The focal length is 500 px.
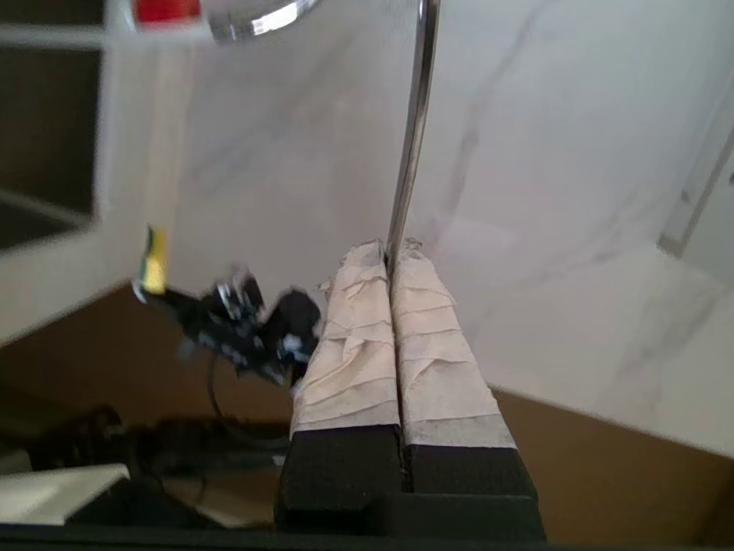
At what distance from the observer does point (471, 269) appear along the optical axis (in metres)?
0.774

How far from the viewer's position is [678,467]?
1422mm

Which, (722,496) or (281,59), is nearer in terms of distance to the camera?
(281,59)

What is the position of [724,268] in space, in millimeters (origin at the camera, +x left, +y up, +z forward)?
(-423, 8, 616)

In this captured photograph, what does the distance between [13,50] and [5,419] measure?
129.8 centimetres

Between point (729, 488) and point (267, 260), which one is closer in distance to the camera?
point (267, 260)

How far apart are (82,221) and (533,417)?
122.1 cm

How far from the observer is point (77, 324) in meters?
1.502

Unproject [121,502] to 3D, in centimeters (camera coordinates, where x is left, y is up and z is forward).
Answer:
(23.0, -21.3, 44.8)

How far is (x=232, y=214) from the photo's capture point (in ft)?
2.625

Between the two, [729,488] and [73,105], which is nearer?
[73,105]

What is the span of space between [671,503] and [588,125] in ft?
4.138

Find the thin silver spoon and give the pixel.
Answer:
(414,130)

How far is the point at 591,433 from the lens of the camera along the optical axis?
1412mm

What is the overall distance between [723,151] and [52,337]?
1729 millimetres

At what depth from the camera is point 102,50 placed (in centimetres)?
62.9

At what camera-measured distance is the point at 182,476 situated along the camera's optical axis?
75.5 cm

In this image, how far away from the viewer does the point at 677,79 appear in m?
0.682
